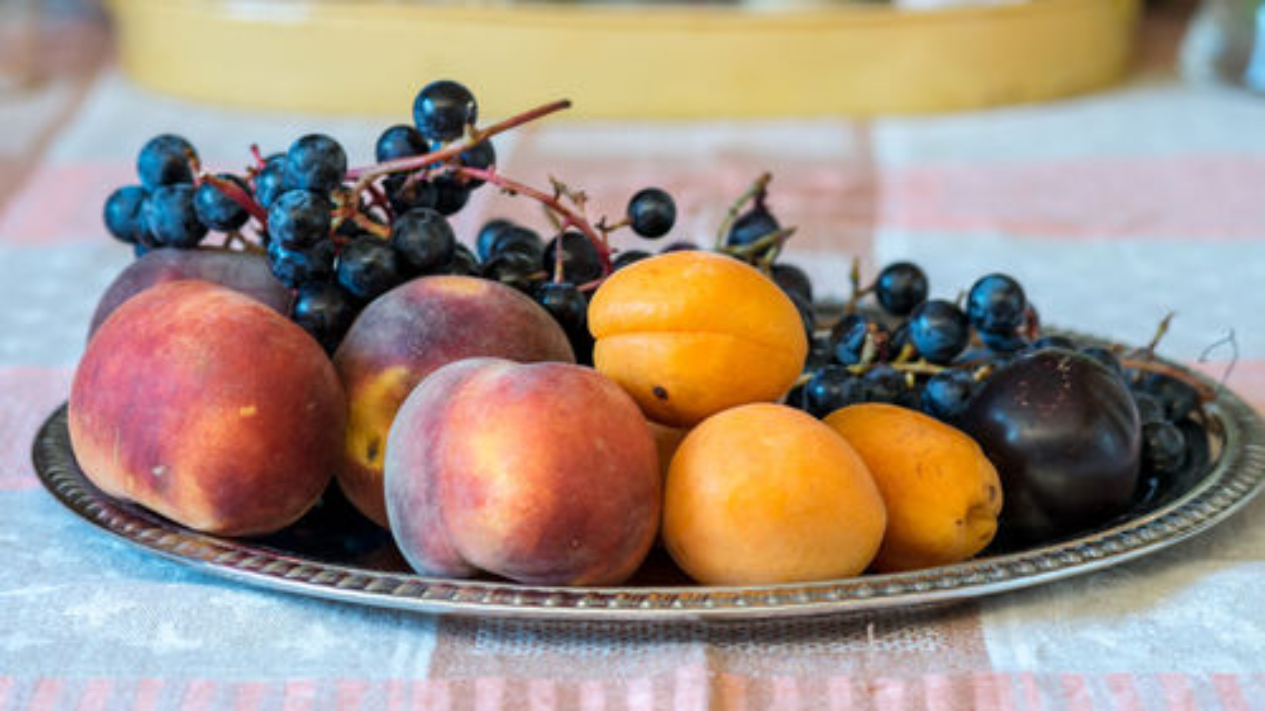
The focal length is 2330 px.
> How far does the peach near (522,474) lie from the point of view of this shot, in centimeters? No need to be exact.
55 centimeters
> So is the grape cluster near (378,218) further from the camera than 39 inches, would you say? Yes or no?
no
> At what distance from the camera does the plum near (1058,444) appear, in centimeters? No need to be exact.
61 centimeters
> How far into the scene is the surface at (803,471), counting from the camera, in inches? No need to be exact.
22 inches
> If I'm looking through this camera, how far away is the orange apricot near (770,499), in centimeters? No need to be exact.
56 centimeters
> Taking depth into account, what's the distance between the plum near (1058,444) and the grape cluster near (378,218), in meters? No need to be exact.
0.20 meters
